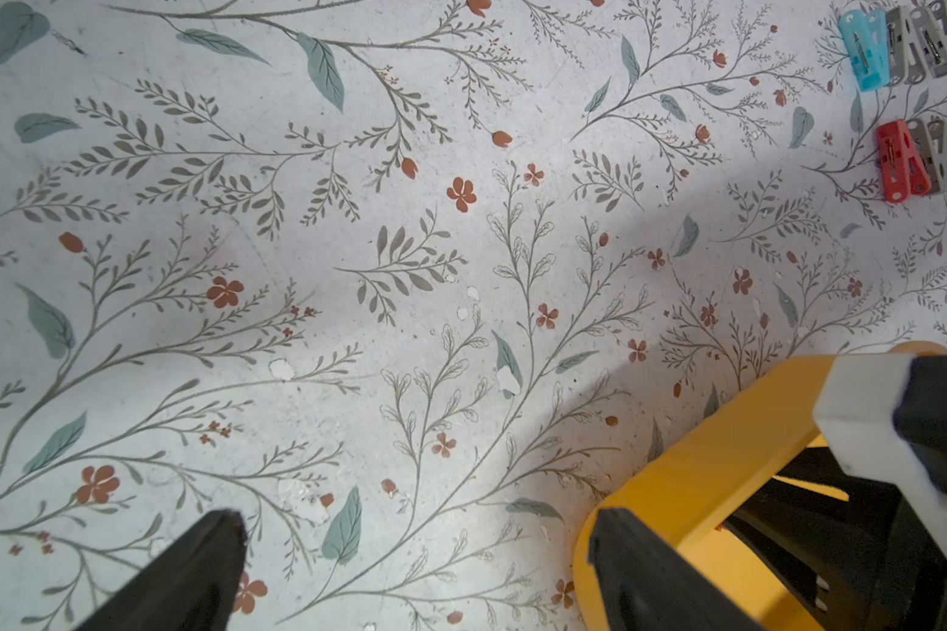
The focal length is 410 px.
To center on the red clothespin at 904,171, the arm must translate right.
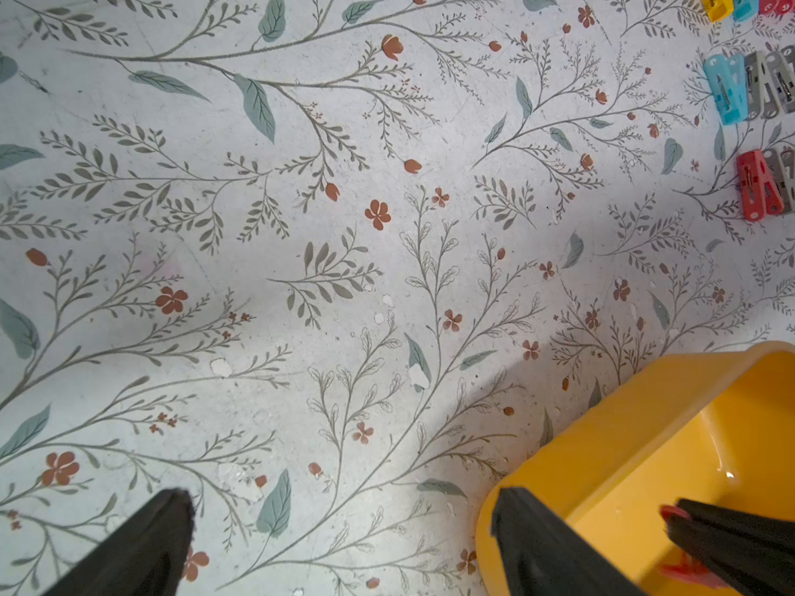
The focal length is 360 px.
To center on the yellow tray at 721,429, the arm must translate right.
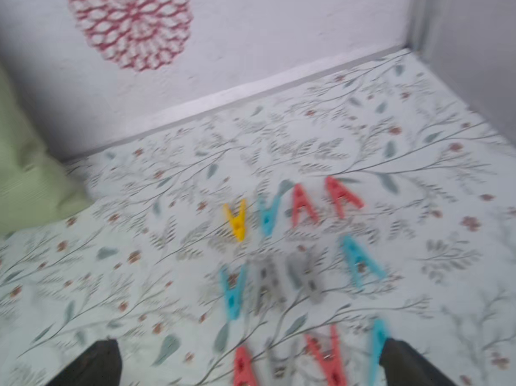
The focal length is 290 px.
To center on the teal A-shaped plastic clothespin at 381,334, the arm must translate right.
